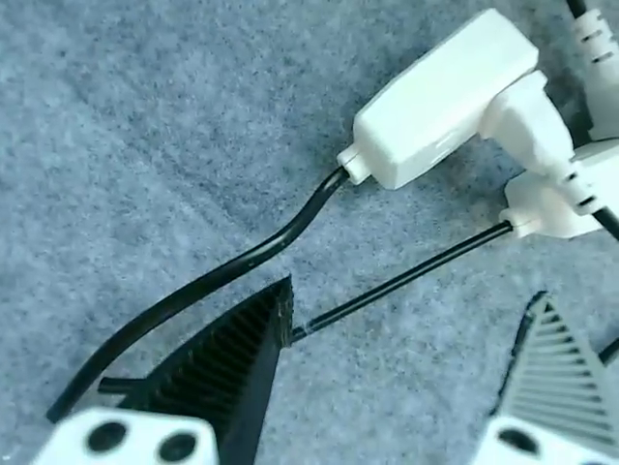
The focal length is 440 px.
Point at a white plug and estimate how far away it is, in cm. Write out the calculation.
Position in the image: (430, 108)
Opposite edges: (349, 172), (523, 37)
Size in the image = sqrt((523 - 349)**2 + (172 - 37)**2) = 220 px
Real size ~ 5.7 cm
Depth = focal length * real size / size in the image = 440 * 5.7 / 220 = 11.4 cm
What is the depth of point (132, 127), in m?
0.131
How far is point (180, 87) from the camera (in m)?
0.132
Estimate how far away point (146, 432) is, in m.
0.073
